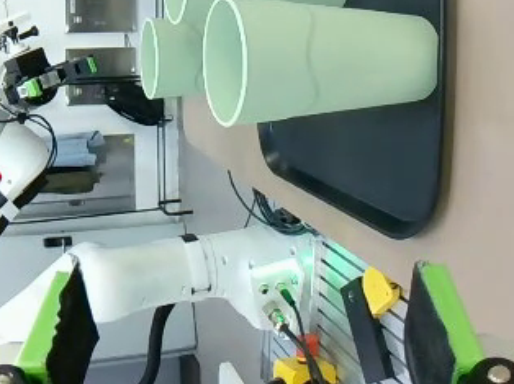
Verify: width of the cup at 279,59 > 1 inch? True or false?
Answer: true
How long is the cup at 279,59 in reality in inches? Digits only.
Answer: 6.7
Camera-to-cup at 279,59 range in inches? Digits only.
Answer: 14.2
